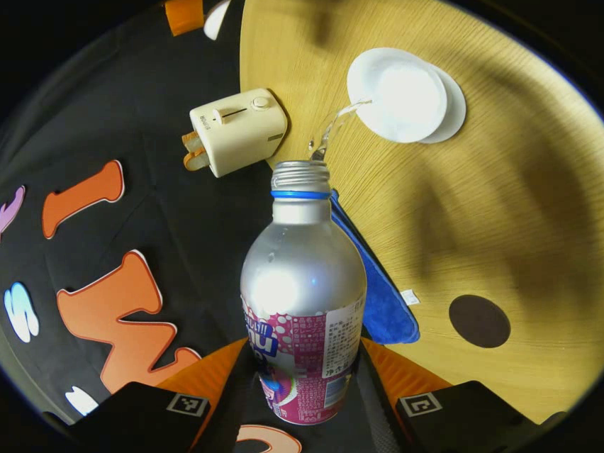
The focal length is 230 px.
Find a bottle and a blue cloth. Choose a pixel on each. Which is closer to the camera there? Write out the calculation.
Bottle: at (301, 274), depth ≈ 8.7 cm
Blue cloth: at (390, 320), depth ≈ 37.2 cm
Comparison: 8.7 < 37.2
Answer: bottle
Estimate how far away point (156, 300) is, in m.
0.394
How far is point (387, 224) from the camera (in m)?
0.284
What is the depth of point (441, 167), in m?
0.163
